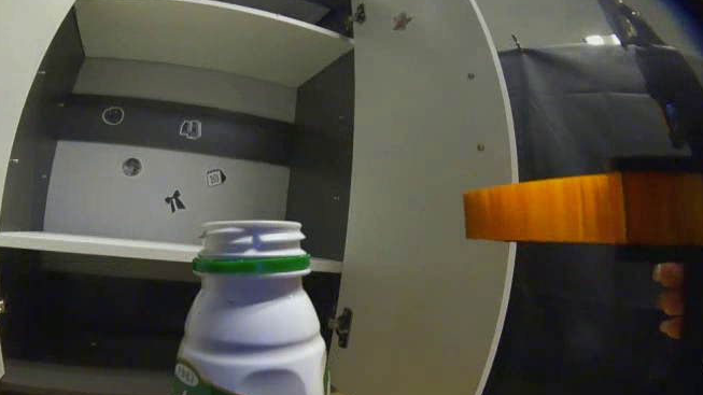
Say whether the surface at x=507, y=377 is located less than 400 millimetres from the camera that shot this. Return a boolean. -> false
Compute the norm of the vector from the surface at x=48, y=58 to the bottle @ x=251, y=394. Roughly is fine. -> around 572 millimetres
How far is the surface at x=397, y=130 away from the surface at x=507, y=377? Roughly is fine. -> around 968 millimetres
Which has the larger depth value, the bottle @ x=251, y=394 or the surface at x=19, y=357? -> the surface at x=19, y=357
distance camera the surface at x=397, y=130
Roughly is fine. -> around 436 millimetres
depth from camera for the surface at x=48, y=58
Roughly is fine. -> around 331 millimetres
